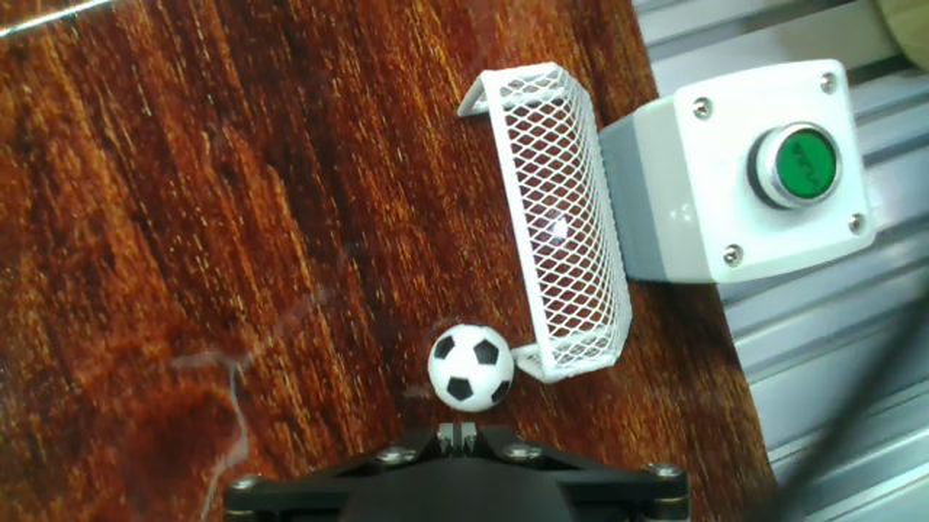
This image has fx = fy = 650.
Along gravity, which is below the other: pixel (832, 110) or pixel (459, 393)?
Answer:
It's pixel (459, 393).
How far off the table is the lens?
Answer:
The camera is at 28.4cm.
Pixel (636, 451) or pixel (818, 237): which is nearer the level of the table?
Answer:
Pixel (636, 451) is lower.
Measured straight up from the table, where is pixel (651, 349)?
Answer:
Its height is 0.0cm.
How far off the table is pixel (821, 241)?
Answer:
Its height is 7.5cm.
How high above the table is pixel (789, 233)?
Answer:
Its height is 7.5cm.
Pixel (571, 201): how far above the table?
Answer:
It's 1.6cm up.
